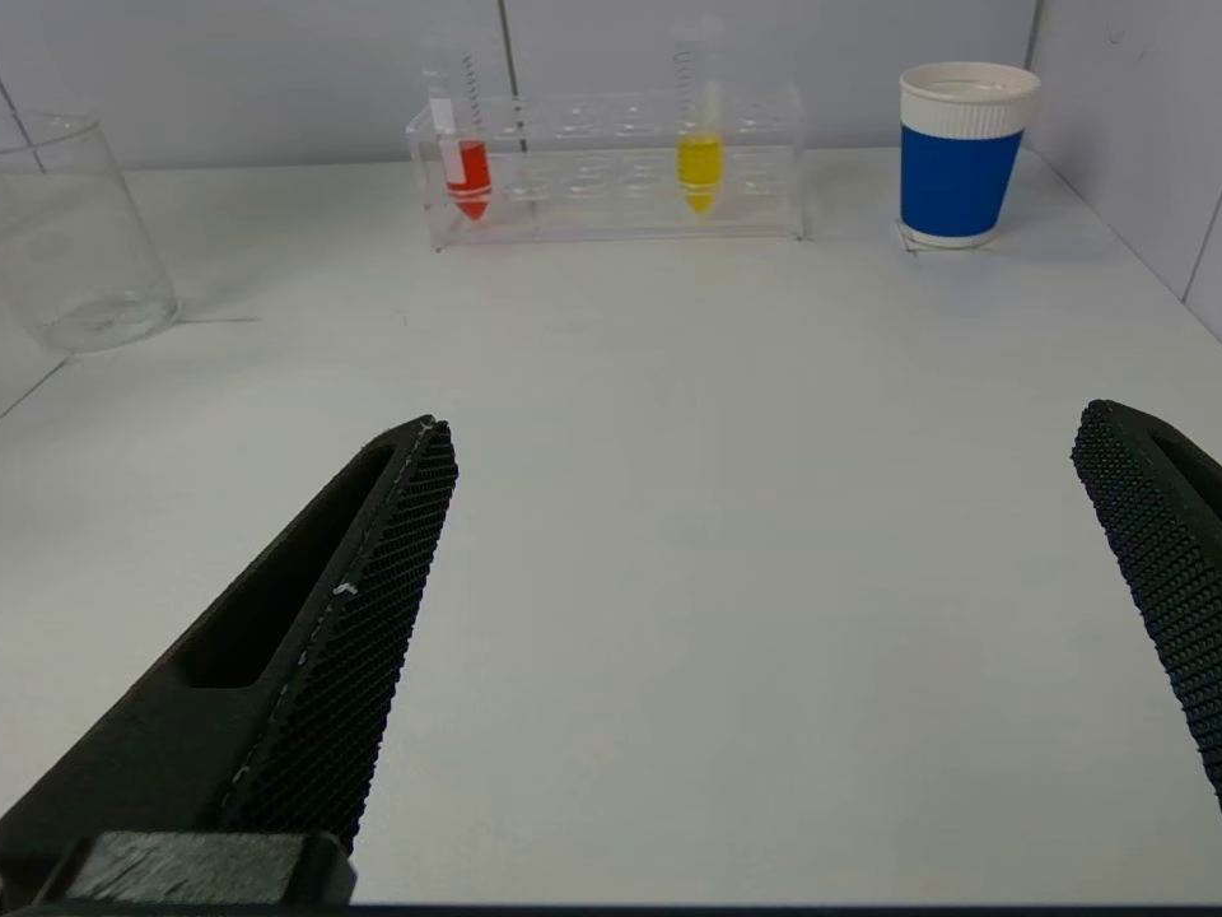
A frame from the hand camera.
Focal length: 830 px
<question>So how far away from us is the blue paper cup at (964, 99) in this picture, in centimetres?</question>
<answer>44.0 cm</answer>
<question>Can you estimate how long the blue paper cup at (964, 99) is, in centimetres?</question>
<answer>10.8 cm</answer>
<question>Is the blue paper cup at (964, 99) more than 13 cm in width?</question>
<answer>No</answer>
